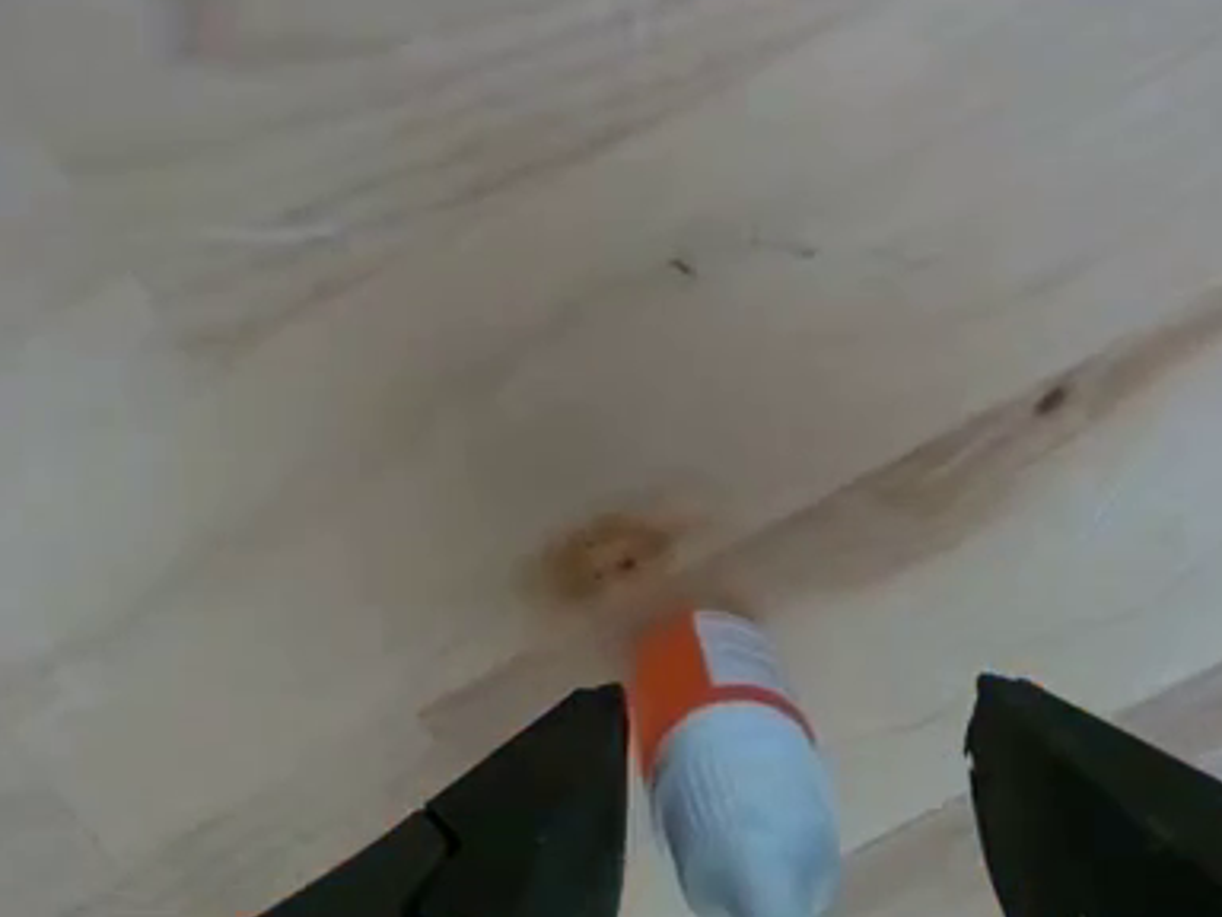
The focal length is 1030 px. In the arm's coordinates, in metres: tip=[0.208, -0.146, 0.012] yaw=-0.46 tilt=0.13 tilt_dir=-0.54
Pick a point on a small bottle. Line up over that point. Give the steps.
Small bottle: at (730, 800)
Spot straight below the gripper: (791, 705)
Gap right in the image ≈ -0.009 m
Gap up in the image ≈ 0.001 m
Image right, in the arm's axes = (cos(yaw), sin(yaw)) = (cos(-0.46), sin(-0.46)) = (0.896, -0.444)
Image up, in the arm's axes = (-sin(yaw), cos(yaw)) = (0.444, 0.896)
Move = gap right * image right + gap up * image up = -0.009 * (0.896, -0.444) + 0.001 * (0.444, 0.896) = (-0.008, 0.005) m
New position = tip + move = (0.208, -0.146) + (-0.008, 0.005) = (0.200, -0.141) m
Length of the move = sqrt((-0.008)^2 + 0.005^2) = 0.009 m
Lined up to begin with (within 0.02 m)? 0.009 < 0.02, so yes
